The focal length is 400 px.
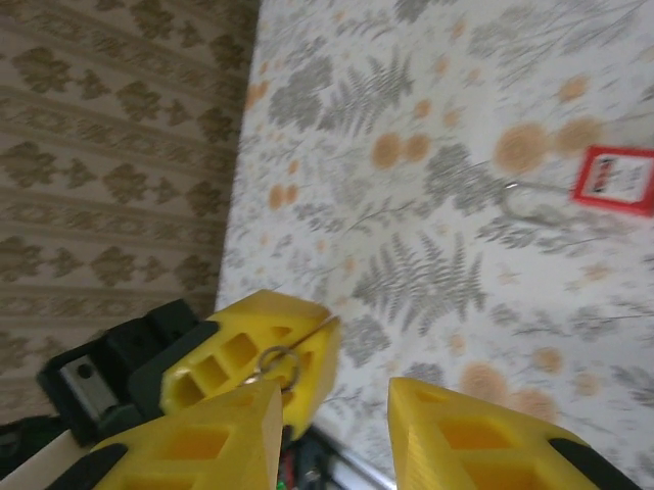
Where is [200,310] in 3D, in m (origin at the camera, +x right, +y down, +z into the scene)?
(-0.250, 0.128, 0.771)

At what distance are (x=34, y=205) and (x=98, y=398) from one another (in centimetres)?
57.5

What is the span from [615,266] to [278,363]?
9.49 inches

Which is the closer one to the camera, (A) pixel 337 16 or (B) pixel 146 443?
(B) pixel 146 443

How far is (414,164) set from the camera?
1.307 ft

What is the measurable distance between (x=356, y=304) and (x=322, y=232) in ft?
0.353

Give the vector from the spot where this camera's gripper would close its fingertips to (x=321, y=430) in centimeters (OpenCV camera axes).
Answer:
(-1.1, 18.0, 36.7)

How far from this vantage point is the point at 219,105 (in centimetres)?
75.7

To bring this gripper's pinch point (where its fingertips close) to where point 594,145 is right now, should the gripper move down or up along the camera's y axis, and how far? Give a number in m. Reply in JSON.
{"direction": "up", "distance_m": 0.101}

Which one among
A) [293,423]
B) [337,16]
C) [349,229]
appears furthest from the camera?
[337,16]

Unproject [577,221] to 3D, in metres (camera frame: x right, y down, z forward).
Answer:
(0.175, -0.017, 0.279)

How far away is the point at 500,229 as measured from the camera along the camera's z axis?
1.057 ft

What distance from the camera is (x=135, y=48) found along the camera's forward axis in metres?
0.657

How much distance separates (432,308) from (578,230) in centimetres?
13.6

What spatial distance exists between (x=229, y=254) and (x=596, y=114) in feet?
1.828

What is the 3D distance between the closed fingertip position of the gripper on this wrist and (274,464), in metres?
0.019

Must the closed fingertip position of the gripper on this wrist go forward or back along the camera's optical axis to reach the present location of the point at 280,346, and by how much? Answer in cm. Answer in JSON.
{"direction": "forward", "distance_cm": 4.1}

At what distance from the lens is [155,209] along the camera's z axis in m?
0.703

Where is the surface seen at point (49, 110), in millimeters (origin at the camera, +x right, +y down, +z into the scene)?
(-421, -201, 592)

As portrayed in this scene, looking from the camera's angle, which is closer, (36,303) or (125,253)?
(36,303)

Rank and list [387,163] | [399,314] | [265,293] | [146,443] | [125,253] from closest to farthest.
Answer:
[146,443] → [265,293] → [399,314] → [387,163] → [125,253]

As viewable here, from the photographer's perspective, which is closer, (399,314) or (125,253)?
(399,314)

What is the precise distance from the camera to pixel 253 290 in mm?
609

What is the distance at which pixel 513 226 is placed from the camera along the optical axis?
314mm

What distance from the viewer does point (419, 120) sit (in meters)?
0.399

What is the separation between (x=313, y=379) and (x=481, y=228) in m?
0.248

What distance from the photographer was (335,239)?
47.8 centimetres
